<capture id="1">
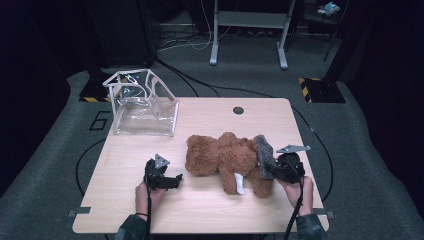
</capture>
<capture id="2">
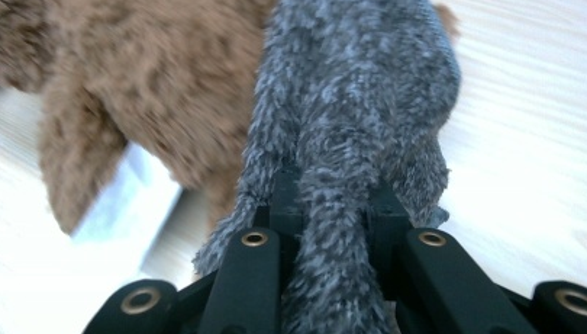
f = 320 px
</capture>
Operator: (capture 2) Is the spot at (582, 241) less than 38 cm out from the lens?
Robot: Yes.
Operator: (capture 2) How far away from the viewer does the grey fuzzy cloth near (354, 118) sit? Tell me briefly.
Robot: The depth is 9.0 cm.
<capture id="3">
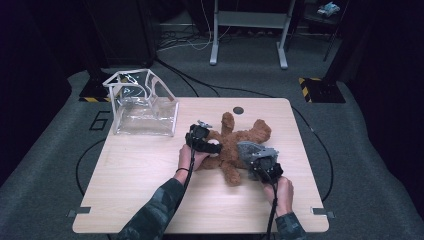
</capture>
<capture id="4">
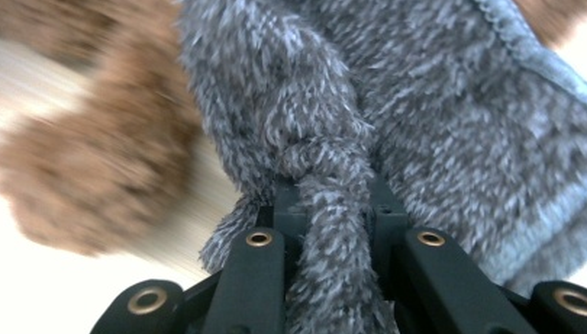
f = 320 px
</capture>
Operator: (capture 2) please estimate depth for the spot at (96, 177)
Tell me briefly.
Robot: The depth is 16.1 cm.
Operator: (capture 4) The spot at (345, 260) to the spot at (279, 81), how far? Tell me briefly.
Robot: The distance is about 5.3 cm.
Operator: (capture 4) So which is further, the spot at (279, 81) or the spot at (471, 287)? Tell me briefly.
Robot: That's the spot at (279, 81).
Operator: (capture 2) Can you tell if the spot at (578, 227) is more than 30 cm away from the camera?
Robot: No.
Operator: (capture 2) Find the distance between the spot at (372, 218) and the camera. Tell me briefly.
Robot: About 7.6 cm.
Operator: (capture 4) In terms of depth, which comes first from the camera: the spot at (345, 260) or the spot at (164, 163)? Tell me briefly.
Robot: It's the spot at (345, 260).
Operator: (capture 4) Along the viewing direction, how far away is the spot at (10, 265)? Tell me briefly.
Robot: It's roughly 13.6 cm from the lens.
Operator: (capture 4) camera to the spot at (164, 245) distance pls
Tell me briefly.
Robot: Its depth is about 14.7 cm.
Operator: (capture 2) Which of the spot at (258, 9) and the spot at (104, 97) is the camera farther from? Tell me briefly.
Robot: Looks like the spot at (104, 97).
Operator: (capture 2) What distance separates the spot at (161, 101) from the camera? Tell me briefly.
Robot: It's 13.7 cm away.
